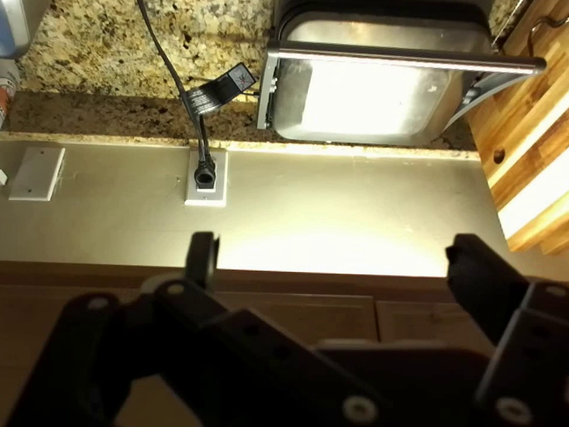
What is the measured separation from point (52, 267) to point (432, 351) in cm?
33.6

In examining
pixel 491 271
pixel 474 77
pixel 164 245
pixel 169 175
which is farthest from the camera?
pixel 169 175

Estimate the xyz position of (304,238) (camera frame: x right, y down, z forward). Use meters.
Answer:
(0.033, 0.043, 0.755)

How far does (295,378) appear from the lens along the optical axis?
0.076m

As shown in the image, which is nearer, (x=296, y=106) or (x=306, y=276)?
(x=306, y=276)

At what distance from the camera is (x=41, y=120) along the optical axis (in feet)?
2.608

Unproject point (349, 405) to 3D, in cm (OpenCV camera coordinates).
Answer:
(1.0, 3.1, 7.1)

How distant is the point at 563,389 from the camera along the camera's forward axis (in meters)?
0.077

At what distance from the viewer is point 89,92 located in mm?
832

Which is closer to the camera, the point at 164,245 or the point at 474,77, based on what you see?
the point at 474,77

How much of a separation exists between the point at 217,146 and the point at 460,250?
704mm

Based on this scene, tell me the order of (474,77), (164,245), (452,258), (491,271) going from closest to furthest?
(491,271) → (452,258) → (474,77) → (164,245)

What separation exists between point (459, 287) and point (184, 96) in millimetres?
585

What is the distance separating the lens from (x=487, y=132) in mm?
756

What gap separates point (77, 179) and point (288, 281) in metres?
0.561

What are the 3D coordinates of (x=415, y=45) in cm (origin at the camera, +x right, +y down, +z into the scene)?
(17.1, -22.0, 58.6)

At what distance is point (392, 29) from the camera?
1.896 ft

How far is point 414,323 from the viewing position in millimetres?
347

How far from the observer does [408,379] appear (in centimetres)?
8.9

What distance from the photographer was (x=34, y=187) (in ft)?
2.435

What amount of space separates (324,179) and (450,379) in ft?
2.403

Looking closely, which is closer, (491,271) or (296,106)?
(491,271)

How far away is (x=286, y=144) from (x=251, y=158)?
71 millimetres
